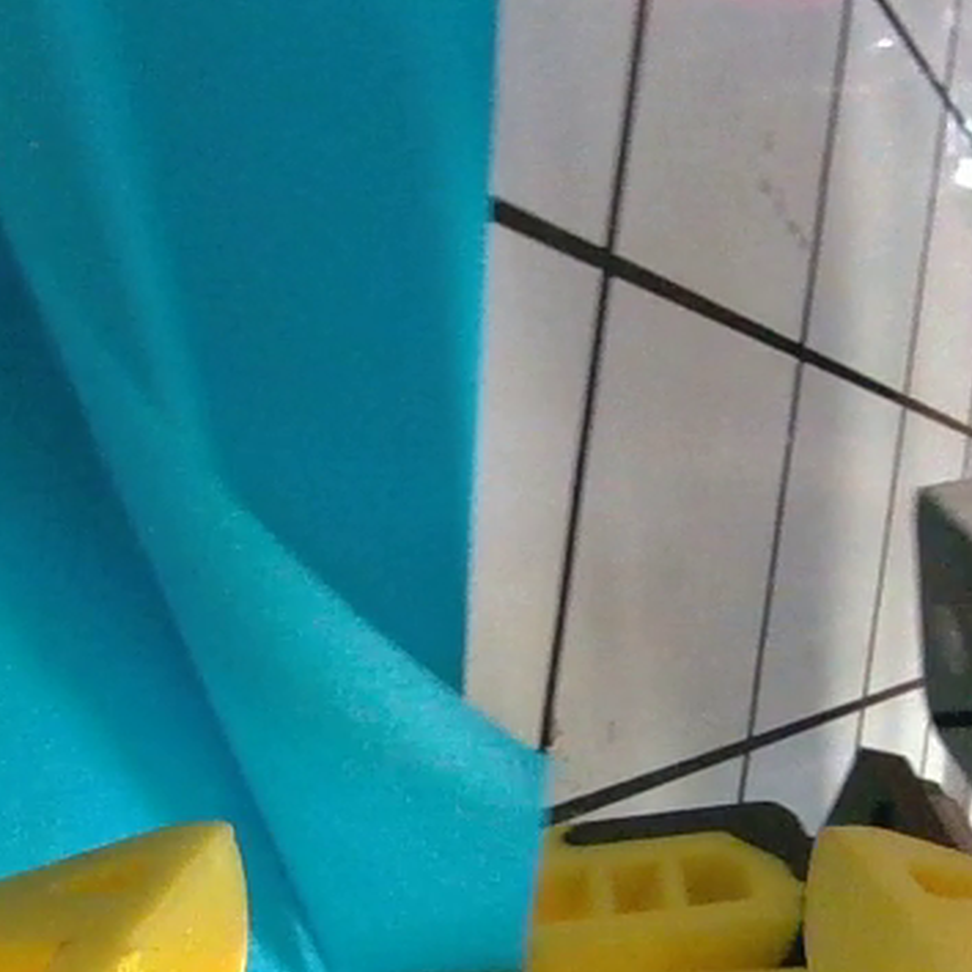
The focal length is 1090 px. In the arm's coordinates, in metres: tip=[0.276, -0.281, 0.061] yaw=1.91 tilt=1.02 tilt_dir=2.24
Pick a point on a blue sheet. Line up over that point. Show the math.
Blue sheet: at (67, 179)
Spot straight below the gripper: (144, 743)
Error right in the picture: about -0.006 m
Error up in the picture: about 0.061 m
Picture right, in the arm's axes = (cos(yaw), sin(yaw)) = (cos(1.91), sin(1.91)) = (-0.333, 0.943)
Picture up, in the arm's axes = (-sin(yaw), cos(yaw)) = (-0.943, -0.333)
Move = error right * picture right + error up * picture up = -0.006 * (-0.333, 0.943) + 0.061 * (-0.943, -0.333) = (-0.056, -0.026) m
Target = tip + move = (0.276, -0.281) + (-0.056, -0.026) = (0.220, -0.307) m
Length of the move = sqrt((-0.056)^2 + (-0.026)^2) = 0.062 m
Lined up to begin with (within 0.02 m)? 0.062 >= 0.02, so no
